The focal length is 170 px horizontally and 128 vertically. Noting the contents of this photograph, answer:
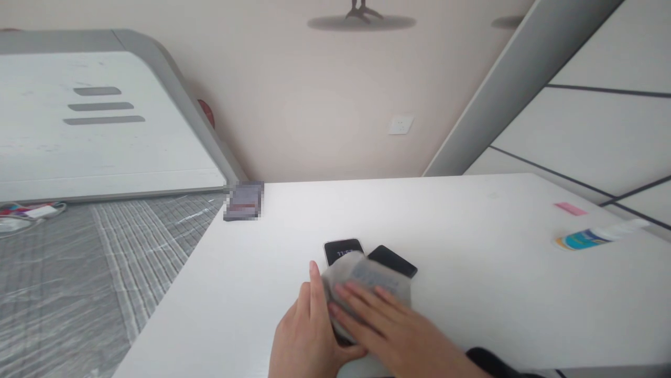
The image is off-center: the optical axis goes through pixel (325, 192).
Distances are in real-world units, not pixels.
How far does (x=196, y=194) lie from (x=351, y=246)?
75.2 centimetres

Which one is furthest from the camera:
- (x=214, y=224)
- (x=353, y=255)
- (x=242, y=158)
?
(x=242, y=158)

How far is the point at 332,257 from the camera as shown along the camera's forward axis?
0.30 meters

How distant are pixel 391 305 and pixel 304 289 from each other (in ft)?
0.39

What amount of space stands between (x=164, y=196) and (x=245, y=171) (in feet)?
1.20

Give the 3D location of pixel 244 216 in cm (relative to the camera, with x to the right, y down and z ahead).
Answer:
(-18.5, 7.4, 38.1)

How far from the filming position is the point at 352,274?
257 mm

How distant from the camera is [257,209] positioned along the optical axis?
39.7cm

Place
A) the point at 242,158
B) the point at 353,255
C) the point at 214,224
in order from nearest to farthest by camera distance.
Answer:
the point at 353,255, the point at 214,224, the point at 242,158

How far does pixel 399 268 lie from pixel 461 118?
0.84m

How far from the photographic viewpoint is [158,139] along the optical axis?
543 millimetres

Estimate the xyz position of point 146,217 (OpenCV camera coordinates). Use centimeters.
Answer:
(-67.5, 13.1, 62.8)

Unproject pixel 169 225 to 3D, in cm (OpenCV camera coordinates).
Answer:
(-55.3, 16.0, 59.1)

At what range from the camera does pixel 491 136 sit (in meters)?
0.63

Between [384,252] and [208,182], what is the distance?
710 mm

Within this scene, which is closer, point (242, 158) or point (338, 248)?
point (338, 248)

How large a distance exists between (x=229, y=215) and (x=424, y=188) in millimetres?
486

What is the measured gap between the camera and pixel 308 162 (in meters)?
0.80

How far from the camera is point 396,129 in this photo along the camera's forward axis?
753 millimetres

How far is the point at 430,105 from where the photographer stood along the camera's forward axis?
721 millimetres

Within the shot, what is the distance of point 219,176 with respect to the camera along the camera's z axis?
2.156 feet

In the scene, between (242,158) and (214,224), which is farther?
(242,158)
